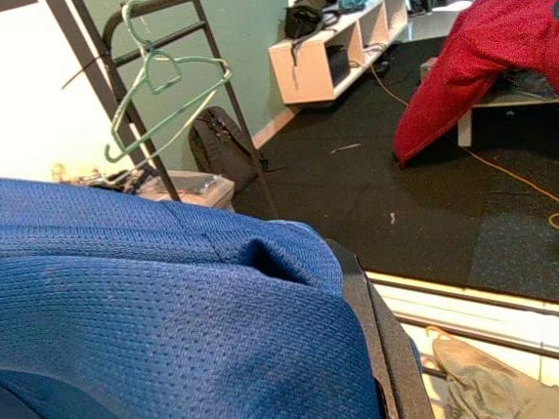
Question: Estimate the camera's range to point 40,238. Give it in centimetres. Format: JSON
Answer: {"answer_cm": 7.4}

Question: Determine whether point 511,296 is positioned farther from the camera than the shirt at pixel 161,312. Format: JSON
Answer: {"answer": true}

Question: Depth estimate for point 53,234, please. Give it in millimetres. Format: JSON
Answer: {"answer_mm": 74}

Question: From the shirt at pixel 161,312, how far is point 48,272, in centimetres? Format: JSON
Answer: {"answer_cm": 2.4}

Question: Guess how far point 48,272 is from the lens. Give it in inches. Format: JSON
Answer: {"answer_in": 2.7}

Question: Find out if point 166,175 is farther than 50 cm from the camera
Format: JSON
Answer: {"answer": true}

